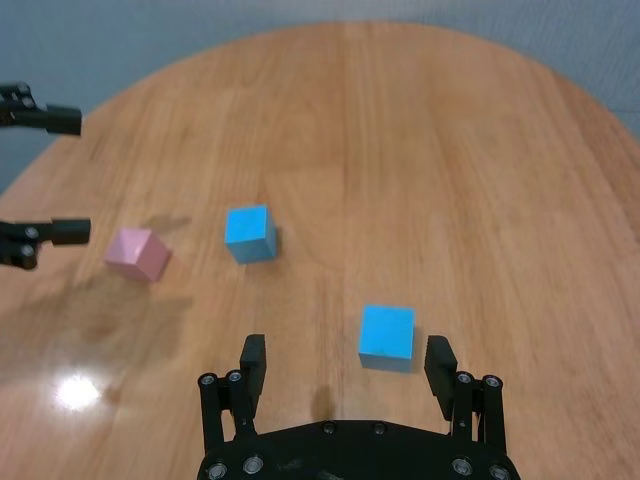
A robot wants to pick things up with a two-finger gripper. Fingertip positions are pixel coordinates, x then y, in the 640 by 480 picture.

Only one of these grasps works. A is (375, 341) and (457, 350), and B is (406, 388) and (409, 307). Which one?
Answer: B

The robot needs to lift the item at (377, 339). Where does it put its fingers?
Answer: [[346, 339], [431, 349]]

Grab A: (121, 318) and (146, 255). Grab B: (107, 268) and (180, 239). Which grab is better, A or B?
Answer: B

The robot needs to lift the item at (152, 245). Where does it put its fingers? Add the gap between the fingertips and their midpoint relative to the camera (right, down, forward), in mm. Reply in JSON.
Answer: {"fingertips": [[108, 287], [177, 235]], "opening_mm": 66, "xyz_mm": [-141, 15, 316]}

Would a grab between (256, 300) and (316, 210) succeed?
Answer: No

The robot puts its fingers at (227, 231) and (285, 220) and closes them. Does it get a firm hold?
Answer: Yes

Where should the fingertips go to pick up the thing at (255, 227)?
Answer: [[223, 245], [289, 236]]

